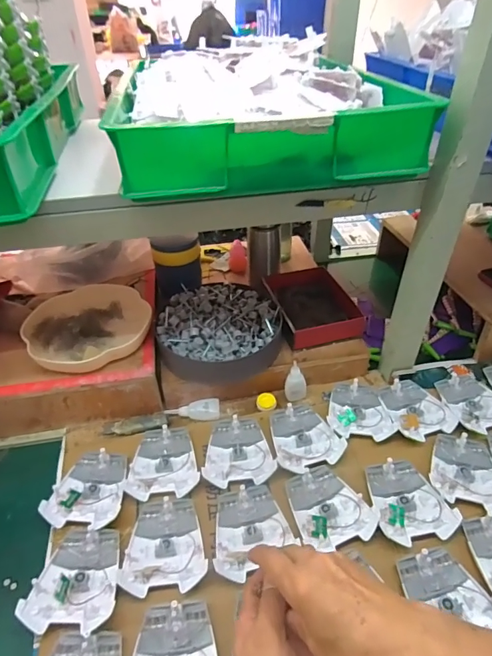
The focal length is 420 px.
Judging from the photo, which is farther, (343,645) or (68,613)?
(68,613)

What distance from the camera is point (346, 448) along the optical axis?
589 mm

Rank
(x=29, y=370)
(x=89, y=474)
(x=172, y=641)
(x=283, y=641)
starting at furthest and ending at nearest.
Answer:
(x=29, y=370) > (x=89, y=474) > (x=172, y=641) > (x=283, y=641)

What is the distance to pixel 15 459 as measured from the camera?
0.628 metres

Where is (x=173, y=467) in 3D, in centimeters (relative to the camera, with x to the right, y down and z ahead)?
(-10.4, 19.8, 59.2)

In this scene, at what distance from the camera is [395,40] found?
703 mm

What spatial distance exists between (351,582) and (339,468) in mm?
262

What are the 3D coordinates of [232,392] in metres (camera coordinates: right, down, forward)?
(-0.022, 0.107, 0.687)

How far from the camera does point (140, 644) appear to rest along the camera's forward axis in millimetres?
435

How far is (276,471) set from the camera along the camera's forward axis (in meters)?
0.579

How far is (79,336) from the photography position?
0.667 m

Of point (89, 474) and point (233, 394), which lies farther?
point (233, 394)

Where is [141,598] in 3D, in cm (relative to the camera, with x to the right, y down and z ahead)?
(-11.7, 30.2, 46.4)

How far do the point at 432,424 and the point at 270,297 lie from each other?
0.332 metres

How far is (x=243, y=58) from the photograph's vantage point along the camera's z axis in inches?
23.64

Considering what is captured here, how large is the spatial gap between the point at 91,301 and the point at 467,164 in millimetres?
610

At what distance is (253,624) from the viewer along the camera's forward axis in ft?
1.175

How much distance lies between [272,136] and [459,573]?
20.81 inches

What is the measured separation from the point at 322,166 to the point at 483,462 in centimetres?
45.6

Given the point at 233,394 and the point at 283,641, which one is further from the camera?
the point at 233,394

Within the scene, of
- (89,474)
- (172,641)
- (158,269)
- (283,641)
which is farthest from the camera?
(158,269)

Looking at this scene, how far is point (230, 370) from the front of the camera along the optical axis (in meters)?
0.644

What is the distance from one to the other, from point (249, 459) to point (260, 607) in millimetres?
230
